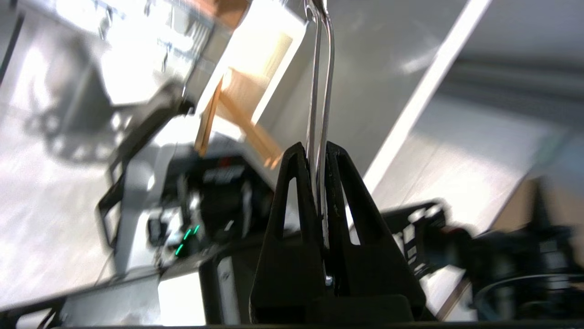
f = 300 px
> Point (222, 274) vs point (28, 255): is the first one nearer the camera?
yes
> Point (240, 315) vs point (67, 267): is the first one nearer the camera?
yes
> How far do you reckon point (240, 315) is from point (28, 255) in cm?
86.2 cm
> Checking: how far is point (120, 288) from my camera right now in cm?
38.0 cm
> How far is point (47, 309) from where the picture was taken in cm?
36.3 cm
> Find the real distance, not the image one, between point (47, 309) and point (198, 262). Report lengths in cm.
18.3 cm
